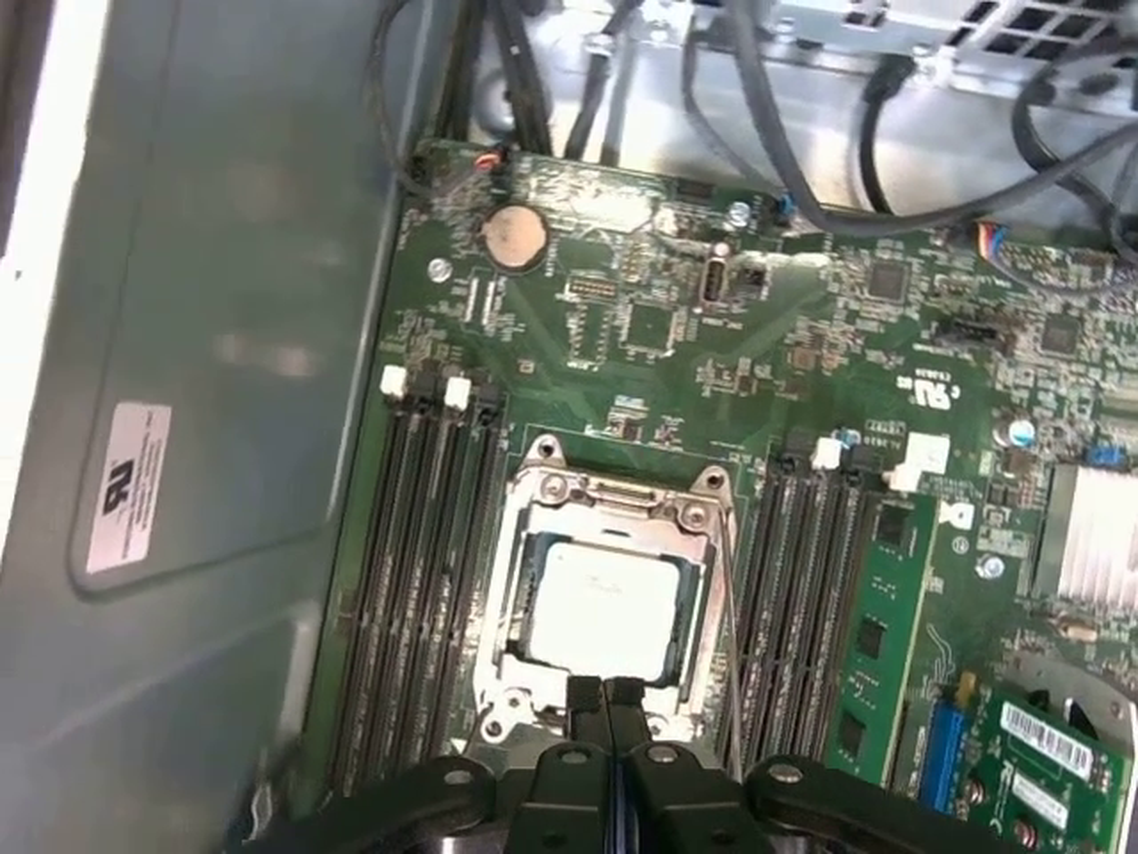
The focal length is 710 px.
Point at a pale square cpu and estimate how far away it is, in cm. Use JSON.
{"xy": [605, 604], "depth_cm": 22.4}
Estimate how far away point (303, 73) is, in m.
0.161
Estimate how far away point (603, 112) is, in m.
0.250
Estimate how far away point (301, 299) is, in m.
0.182
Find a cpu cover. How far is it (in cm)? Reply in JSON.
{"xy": [616, 504], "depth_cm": 22.7}
